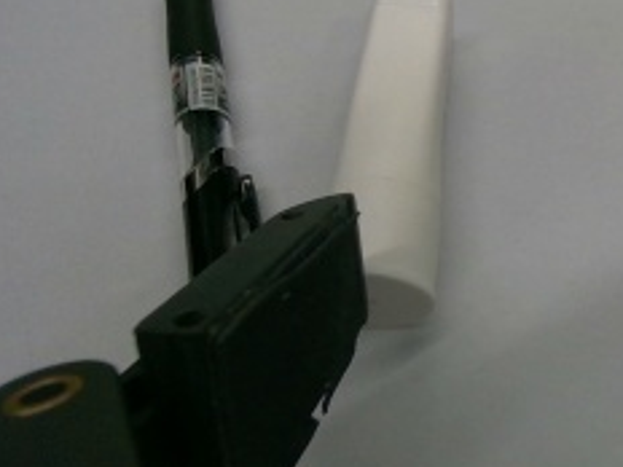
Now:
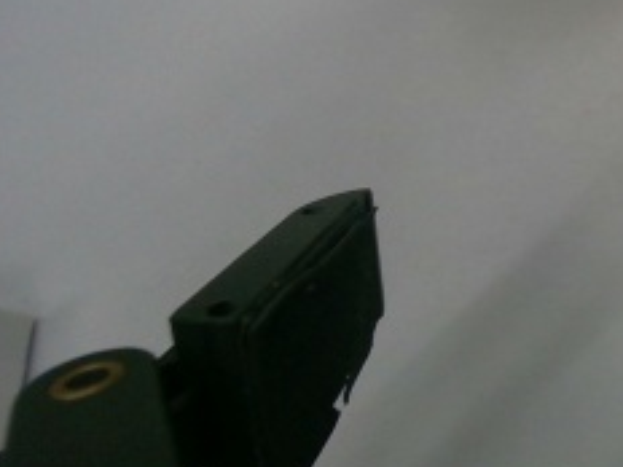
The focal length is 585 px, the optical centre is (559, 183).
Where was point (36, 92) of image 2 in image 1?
out of view
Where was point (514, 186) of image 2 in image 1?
out of view
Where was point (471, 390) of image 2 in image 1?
out of view
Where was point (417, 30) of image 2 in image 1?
out of view
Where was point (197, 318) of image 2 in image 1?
on the gripper
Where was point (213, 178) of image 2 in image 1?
out of view
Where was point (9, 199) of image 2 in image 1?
out of view
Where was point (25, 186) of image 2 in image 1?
out of view
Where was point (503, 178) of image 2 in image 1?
out of view
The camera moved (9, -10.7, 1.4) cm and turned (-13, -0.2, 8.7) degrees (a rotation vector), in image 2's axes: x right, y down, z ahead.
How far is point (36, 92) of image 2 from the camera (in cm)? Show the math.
Same point in image 1: out of view, so can't triangulate
Estimated depth ≈ 16.8 cm
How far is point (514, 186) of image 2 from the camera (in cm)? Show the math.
Same point in image 1: out of view, so can't triangulate
Estimated depth ≈ 16.3 cm
